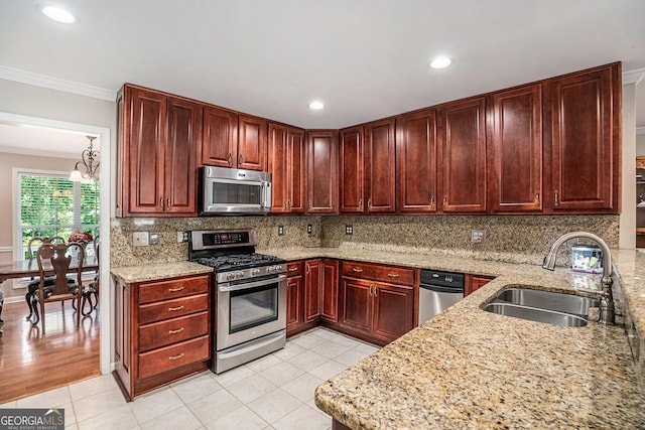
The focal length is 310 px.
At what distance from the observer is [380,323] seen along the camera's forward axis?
3.20 m

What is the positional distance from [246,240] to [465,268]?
2.25m

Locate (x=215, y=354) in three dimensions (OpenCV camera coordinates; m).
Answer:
(-0.92, 1.20, 2.70)

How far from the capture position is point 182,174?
2.89 m

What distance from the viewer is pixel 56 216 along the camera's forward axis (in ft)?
18.9

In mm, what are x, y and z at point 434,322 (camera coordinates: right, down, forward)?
(454, 436, 1271)

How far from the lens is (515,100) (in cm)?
263

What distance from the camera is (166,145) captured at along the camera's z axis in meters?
2.78

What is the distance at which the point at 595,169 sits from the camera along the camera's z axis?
2275mm

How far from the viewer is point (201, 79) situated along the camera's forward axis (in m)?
2.50

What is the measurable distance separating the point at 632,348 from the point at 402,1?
1726 mm

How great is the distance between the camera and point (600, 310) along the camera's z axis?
1359 millimetres

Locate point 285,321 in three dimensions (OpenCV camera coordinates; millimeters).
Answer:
(-380, 1103, 3246)

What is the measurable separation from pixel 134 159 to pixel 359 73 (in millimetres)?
1961

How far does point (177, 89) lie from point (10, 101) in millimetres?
1173

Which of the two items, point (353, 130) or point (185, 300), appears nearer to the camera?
point (185, 300)

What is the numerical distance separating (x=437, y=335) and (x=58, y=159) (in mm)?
7068

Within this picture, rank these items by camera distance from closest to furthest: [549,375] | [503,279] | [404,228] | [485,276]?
1. [549,375]
2. [503,279]
3. [485,276]
4. [404,228]

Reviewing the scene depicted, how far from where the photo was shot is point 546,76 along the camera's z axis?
242 centimetres

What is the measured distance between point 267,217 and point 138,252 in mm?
1466

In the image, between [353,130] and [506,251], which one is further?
[353,130]

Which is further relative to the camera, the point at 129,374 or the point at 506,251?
the point at 506,251

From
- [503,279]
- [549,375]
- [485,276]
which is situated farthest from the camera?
[485,276]
